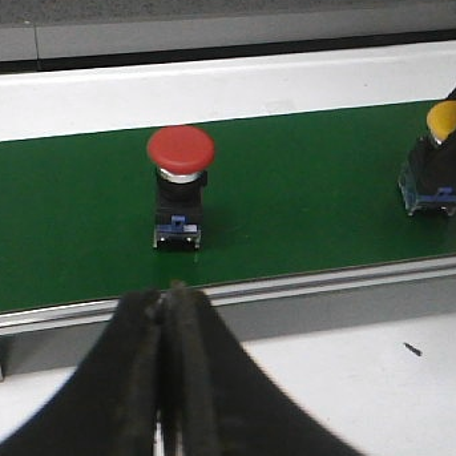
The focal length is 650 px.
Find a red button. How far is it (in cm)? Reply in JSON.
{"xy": [180, 148], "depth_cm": 37.4}
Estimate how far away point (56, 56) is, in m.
0.650
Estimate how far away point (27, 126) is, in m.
0.594
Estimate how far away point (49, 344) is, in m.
0.445
